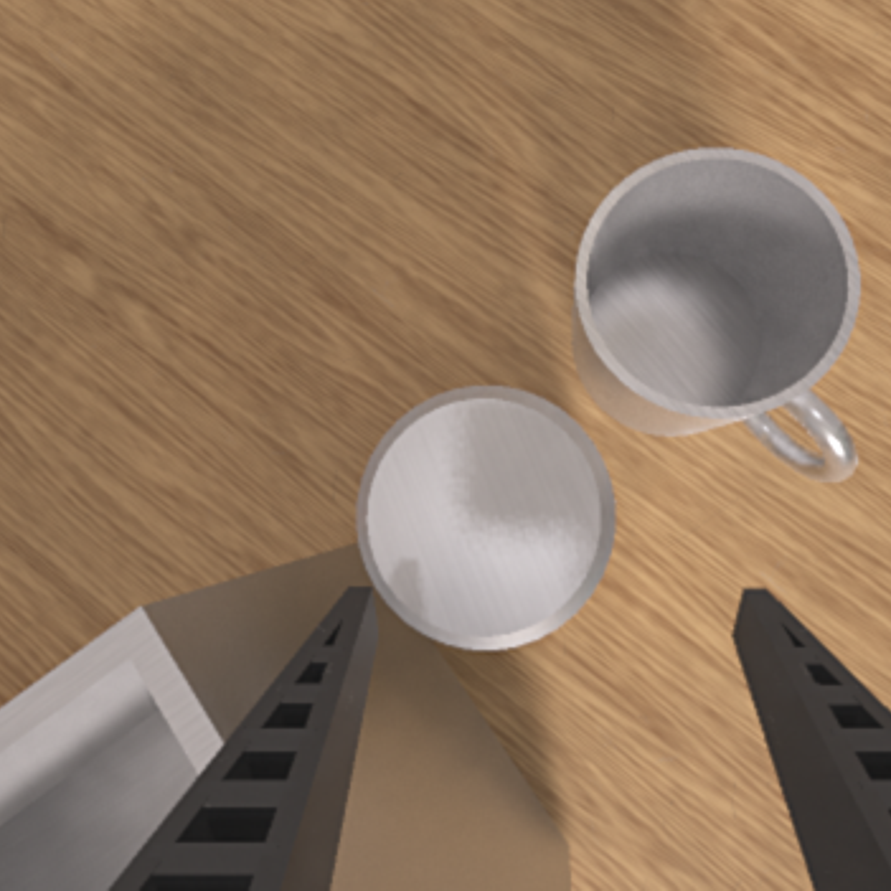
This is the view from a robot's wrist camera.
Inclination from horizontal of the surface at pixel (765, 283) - 89 deg
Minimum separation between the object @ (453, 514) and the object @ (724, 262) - 0.021 meters
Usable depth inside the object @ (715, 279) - 0.082 meters
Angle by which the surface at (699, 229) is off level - 89 deg
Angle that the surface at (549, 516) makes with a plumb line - 90 deg
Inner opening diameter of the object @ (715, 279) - 0.079 meters
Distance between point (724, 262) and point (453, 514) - 0.180 meters
